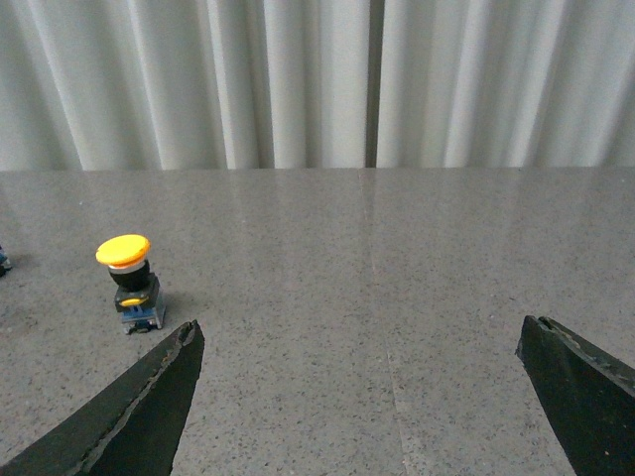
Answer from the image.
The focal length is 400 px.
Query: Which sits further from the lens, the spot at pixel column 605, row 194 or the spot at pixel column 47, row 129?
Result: The spot at pixel column 47, row 129.
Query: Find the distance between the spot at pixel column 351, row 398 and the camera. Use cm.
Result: 27.1 centimeters.
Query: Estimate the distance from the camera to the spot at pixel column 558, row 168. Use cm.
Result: 67.2 centimeters.
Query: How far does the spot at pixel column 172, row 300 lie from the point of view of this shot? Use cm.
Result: 36.6 centimeters.
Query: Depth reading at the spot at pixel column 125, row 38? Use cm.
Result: 61.2 centimeters.
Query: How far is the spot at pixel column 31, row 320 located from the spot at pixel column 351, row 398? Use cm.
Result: 28.7 centimeters.
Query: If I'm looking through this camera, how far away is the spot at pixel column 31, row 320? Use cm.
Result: 34.4 centimeters.
